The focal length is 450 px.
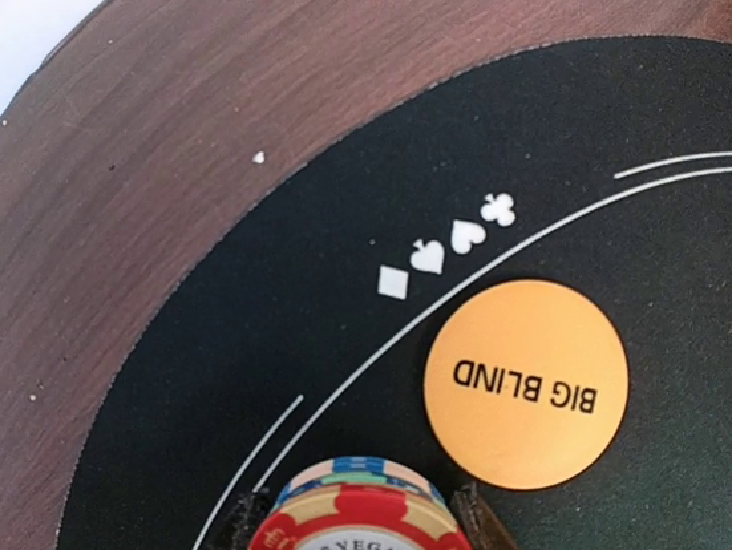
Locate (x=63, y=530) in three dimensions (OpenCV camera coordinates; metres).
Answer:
(-0.098, 0.082, 0.105)

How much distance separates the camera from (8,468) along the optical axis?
11.4 centimetres

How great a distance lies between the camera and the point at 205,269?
11.7 centimetres

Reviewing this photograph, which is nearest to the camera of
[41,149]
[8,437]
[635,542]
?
[635,542]

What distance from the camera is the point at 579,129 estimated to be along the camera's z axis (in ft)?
0.364

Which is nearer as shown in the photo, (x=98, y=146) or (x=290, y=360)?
(x=290, y=360)

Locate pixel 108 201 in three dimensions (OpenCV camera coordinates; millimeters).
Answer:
(-85, -25, 130)

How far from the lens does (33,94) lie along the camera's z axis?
153 millimetres

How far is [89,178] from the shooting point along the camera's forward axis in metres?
0.134

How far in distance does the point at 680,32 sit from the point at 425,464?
165mm

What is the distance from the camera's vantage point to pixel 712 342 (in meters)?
0.093

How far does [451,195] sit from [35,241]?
14.4 cm

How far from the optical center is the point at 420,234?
110 mm

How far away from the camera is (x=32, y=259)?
0.428 feet

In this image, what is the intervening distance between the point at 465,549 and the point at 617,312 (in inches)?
2.69

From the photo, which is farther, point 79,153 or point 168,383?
point 79,153

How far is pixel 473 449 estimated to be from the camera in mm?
94

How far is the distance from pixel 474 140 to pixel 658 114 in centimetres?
6.0

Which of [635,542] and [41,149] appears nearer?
[635,542]

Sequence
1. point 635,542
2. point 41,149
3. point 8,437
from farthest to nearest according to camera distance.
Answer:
point 41,149 > point 8,437 > point 635,542

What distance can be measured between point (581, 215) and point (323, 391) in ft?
0.258

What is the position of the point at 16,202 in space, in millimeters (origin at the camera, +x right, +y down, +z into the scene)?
(-138, -30, 139)

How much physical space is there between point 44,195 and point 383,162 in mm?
126
